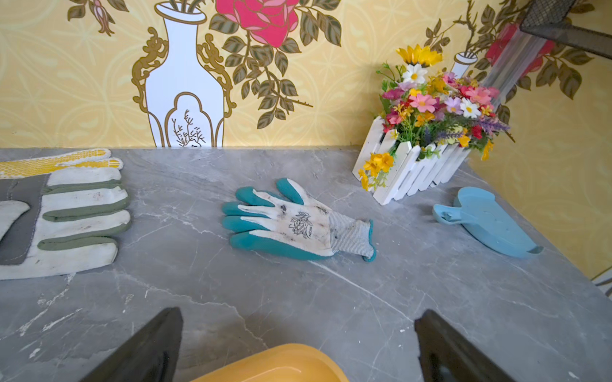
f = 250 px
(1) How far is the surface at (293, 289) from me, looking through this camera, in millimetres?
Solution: 308 millimetres
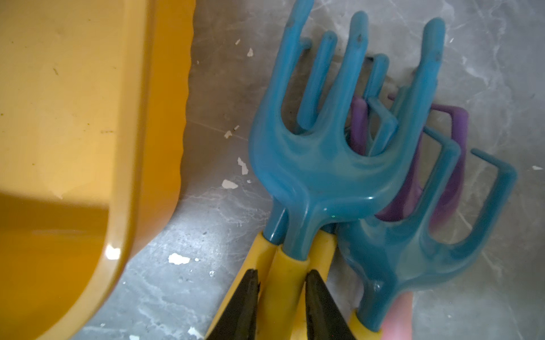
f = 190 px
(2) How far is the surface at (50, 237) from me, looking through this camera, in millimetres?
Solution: 109 millimetres
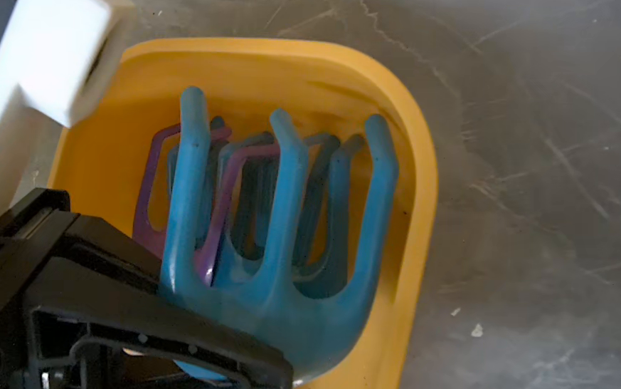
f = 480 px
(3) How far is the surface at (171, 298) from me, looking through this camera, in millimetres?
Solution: 140 millimetres
